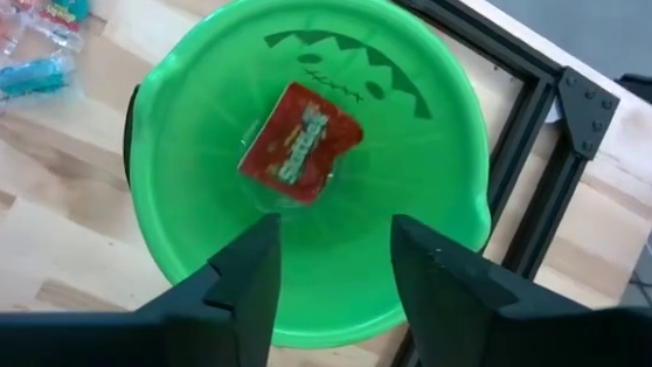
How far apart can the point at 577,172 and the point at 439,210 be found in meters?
0.197

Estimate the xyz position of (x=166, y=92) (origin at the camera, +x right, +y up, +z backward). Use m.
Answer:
(-0.067, 0.038, -0.156)

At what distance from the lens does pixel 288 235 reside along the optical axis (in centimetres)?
29.0

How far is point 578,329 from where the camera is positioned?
0.047 metres

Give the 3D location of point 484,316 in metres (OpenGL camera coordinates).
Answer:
(0.026, -0.022, -0.065)

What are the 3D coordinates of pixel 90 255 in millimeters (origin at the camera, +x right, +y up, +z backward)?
(-177, -54, -279)

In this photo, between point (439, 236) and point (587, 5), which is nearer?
point (439, 236)

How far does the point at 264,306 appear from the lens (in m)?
0.077

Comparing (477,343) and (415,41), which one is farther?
(415,41)

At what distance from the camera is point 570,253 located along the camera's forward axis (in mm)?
361

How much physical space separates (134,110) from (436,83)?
144 millimetres

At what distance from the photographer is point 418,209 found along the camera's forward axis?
231mm

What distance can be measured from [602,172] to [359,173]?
0.788ft

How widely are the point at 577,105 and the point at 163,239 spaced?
339mm

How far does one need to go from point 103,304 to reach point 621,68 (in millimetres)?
1699

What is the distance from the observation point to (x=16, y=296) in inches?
10.66

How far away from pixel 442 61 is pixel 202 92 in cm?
12.3

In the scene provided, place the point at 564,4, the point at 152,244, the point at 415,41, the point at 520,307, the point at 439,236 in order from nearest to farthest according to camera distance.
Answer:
the point at 520,307 → the point at 439,236 → the point at 152,244 → the point at 415,41 → the point at 564,4

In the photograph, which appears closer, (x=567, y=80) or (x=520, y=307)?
(x=520, y=307)

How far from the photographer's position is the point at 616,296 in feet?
1.229

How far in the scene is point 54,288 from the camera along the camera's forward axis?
0.276 meters

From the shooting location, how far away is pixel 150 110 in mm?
152

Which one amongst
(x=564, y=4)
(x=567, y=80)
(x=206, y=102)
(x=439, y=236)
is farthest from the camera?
(x=564, y=4)
